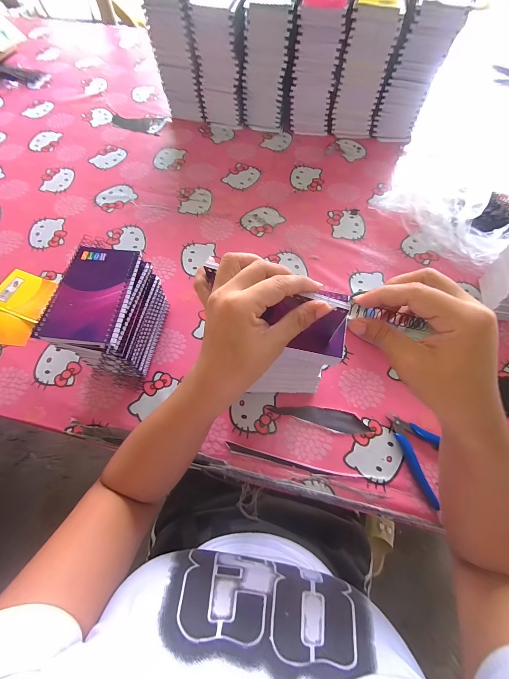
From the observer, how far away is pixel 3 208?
1.909ft

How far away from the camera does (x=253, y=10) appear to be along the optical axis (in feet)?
1.672

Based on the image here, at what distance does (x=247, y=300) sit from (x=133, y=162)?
25.60 inches

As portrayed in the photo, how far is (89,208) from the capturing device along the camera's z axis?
579 millimetres

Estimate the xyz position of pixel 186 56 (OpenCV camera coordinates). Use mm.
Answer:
(-145, -607, 589)

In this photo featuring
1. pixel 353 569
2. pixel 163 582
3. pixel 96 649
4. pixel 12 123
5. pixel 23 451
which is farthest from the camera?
pixel 23 451

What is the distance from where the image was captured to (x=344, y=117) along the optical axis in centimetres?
64.2

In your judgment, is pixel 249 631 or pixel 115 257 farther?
pixel 115 257

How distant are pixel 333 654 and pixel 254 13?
880mm

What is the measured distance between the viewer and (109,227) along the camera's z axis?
55.4cm

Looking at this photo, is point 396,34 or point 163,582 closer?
point 163,582

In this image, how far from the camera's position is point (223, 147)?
0.665 m

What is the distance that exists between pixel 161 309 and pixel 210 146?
47.7 centimetres

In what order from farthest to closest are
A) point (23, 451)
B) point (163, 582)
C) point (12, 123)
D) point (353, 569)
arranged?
point (23, 451) → point (12, 123) → point (353, 569) → point (163, 582)

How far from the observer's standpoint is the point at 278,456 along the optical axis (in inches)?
15.02

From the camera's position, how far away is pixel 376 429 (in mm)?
394

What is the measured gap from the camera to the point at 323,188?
1.978 ft

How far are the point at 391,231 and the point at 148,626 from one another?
641 mm

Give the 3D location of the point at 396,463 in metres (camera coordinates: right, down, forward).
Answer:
(0.194, 0.170, 0.377)

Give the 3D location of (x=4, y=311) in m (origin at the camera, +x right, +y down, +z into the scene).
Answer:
(-0.439, -0.050, 0.483)

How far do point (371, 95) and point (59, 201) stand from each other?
2.335 feet

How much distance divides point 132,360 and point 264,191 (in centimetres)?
45.6

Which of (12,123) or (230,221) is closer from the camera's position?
(230,221)
